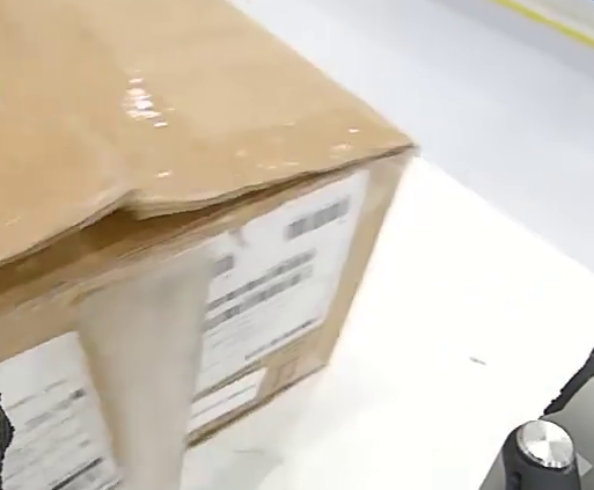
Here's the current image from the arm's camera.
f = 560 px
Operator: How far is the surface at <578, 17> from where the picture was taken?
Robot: 260.3 cm
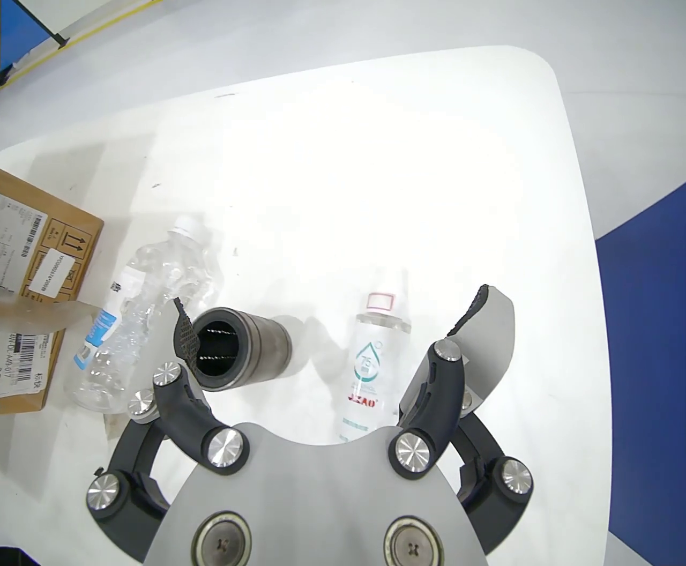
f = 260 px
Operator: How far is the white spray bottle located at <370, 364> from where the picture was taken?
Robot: 16.3 cm
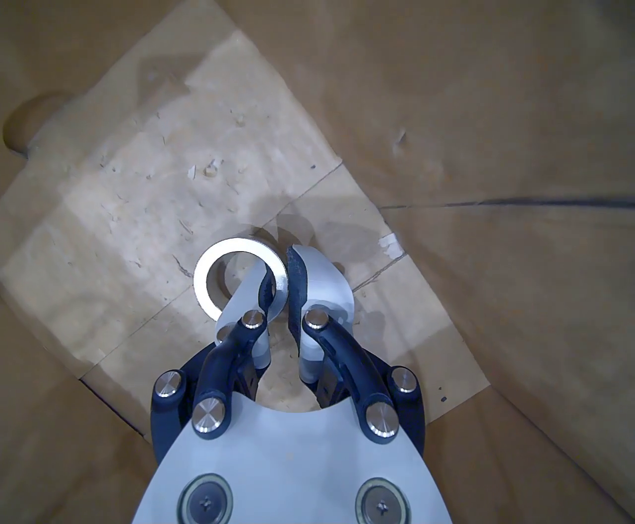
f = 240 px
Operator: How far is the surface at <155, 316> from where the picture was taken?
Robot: 40.8 cm
